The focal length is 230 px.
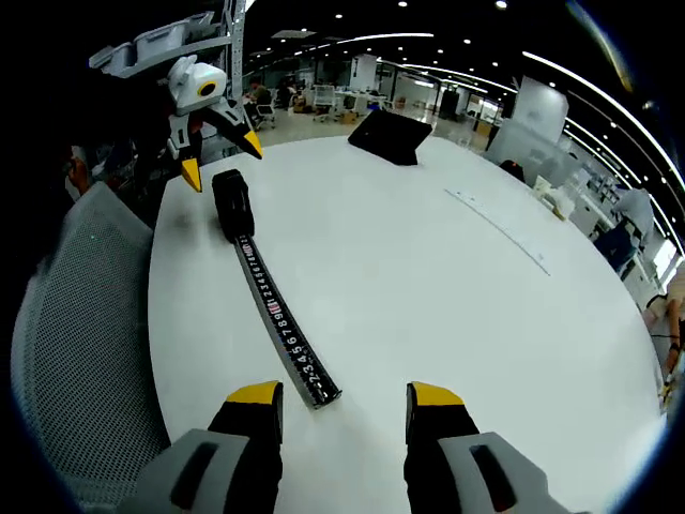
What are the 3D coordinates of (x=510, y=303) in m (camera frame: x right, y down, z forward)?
(0.230, 0.044, 0.253)

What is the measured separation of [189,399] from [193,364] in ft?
0.119

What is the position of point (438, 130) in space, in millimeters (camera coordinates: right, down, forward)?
(1875, -2833, 3610)

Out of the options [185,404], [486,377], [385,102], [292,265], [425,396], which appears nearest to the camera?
[425,396]

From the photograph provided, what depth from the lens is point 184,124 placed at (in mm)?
214

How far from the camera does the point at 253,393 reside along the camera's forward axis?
0.281 feet

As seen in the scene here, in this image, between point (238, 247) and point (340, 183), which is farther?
point (340, 183)

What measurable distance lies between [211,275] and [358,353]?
193 mm

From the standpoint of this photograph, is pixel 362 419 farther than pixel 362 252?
No

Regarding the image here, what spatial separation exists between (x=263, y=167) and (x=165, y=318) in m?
0.380

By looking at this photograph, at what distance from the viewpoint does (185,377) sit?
15.9 centimetres

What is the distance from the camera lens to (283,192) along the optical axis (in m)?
0.374

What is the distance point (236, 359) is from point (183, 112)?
34.0cm

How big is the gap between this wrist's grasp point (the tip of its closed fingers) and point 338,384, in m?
0.064

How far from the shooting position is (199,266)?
25.0 centimetres

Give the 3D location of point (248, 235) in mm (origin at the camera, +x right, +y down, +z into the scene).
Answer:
(-127, -49, 281)

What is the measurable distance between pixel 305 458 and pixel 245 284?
189mm

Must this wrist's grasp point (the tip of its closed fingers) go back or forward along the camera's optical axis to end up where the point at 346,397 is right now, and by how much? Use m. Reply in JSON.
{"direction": "forward", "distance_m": 0.045}

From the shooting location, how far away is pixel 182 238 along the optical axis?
282 millimetres

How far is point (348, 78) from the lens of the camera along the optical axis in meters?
3.884

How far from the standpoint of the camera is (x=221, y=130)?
0.251 m

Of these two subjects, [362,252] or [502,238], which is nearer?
[362,252]

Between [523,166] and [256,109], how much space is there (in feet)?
13.069

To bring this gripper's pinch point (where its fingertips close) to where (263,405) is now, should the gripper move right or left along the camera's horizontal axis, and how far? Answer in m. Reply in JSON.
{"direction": "left", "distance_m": 0.038}

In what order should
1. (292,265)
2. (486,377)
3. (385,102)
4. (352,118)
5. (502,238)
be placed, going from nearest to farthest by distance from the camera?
1. (486,377)
2. (292,265)
3. (502,238)
4. (352,118)
5. (385,102)

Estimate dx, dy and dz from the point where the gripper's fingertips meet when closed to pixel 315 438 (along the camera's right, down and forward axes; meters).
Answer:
(-0.027, 0.071, 0.019)

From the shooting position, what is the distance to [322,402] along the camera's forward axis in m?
0.156
